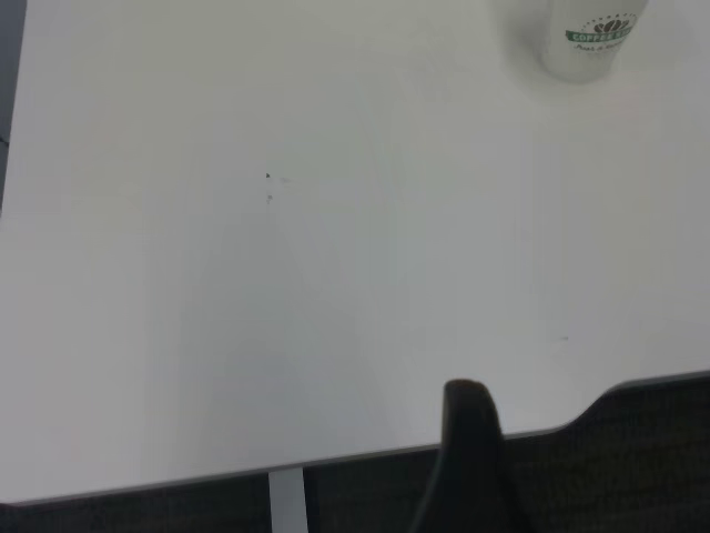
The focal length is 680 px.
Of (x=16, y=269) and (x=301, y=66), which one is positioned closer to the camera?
(x=16, y=269)

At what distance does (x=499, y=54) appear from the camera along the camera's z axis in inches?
24.42

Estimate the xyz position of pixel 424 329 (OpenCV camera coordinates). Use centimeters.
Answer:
(4.6, 4.1, 51.0)

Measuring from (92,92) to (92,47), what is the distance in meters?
0.056

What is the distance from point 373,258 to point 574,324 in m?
0.160

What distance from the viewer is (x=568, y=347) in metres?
0.499

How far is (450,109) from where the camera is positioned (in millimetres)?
598

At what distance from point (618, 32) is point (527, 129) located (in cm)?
10.0

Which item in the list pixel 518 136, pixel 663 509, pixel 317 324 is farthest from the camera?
pixel 663 509

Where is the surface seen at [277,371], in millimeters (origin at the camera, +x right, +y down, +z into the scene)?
(-62, 71, 501)

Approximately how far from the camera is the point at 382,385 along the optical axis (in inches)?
19.37

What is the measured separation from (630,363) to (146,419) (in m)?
0.349

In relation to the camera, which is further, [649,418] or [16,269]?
[649,418]

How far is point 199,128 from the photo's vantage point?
0.601m

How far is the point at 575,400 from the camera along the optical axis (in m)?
0.481

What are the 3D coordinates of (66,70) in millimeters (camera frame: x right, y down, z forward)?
(-275, -190, 637)

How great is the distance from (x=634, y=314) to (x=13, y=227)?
1.627 feet

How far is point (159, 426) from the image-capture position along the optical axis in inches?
19.16

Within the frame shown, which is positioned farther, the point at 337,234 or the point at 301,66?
the point at 301,66

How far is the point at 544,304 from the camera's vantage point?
0.514m

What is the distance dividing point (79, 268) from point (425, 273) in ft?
0.903

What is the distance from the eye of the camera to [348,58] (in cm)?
62.8

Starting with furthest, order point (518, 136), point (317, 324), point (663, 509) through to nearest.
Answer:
point (663, 509)
point (518, 136)
point (317, 324)
